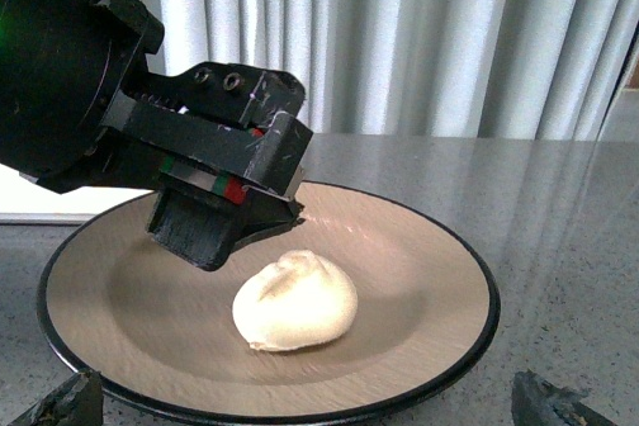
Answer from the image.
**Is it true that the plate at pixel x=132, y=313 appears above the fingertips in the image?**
yes

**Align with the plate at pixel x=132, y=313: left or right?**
left

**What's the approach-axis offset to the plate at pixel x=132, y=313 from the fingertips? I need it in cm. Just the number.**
14

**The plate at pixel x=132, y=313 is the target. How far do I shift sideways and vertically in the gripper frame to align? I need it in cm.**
7 to the left / 8 down

